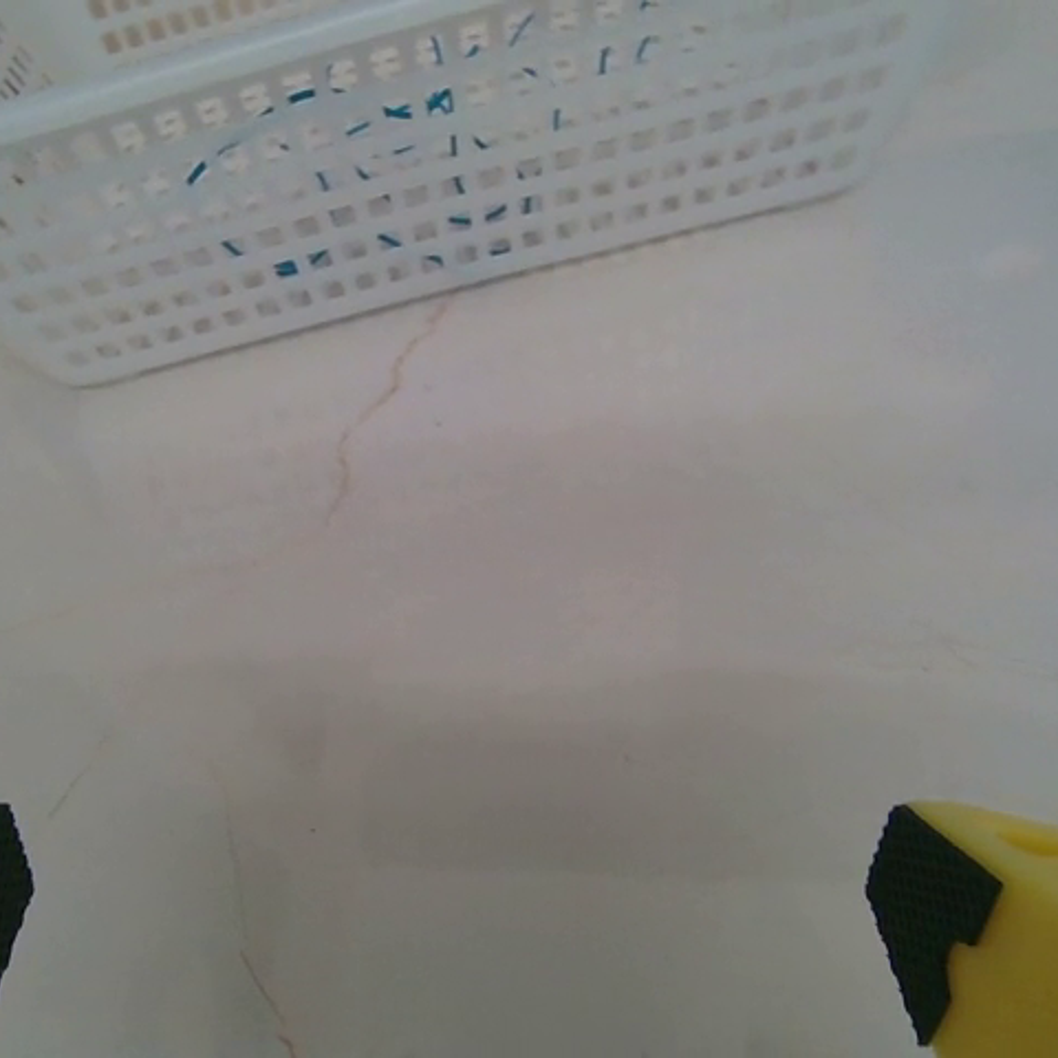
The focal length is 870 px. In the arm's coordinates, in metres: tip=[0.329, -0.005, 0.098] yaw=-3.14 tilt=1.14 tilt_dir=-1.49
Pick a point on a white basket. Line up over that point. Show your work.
White basket: pixel (124, 214)
Spot straight below the gripper: (525, 1003)
Offset right in the image ≈ -0.082 m
Offset up in the image ≈ 0.167 m
Image right, in the arm's axes = (cos(yaw), sin(yaw)) = (cos(-3.14), sin(-3.14)) = (-1.000, -0.002)
Image up, in the arm's axes = (-sin(yaw), cos(yaw)) = (0.002, -1.000)
Move = offset right * image right + offset up * image up = -0.082 * (-1.000, -0.002) + 0.167 * (0.002, -1.000) = (0.082, -0.167) m
New position = tip + move = (0.329, -0.005) + (0.082, -0.167) = (0.411, -0.172) m
Distance to move = sqrt(0.082^2 + (-0.167)^2) = 0.186 m
Lined up to begin with (within 0.02 m)? 0.186 >= 0.02, so no
